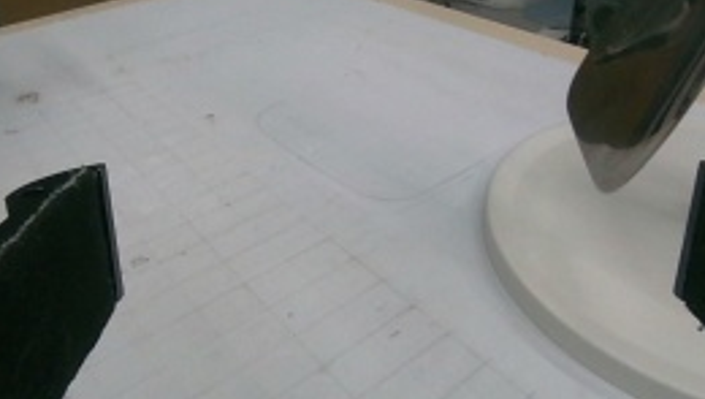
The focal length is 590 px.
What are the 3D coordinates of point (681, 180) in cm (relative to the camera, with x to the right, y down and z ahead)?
(16.2, -1.0, 29.5)

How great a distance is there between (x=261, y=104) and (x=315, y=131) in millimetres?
58

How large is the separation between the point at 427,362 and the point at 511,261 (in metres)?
0.058

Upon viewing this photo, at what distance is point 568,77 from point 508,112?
7.4cm

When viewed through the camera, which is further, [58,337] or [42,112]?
[42,112]

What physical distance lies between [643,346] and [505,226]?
0.253 feet

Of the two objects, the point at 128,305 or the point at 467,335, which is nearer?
the point at 467,335

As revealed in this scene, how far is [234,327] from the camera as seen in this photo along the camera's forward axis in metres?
0.246

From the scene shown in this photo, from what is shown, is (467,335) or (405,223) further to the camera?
(405,223)

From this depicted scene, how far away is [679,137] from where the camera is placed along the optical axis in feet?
1.079

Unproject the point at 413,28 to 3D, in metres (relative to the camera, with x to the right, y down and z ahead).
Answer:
(0.054, -0.152, 0.517)

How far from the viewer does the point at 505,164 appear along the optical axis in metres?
0.313

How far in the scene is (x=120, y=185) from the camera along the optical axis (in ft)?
1.098

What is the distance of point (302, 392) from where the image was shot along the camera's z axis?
220 mm

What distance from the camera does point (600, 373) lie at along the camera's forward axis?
0.721ft

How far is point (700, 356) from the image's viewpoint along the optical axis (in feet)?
0.692

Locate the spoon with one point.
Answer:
(654, 69)

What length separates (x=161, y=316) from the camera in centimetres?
25.3
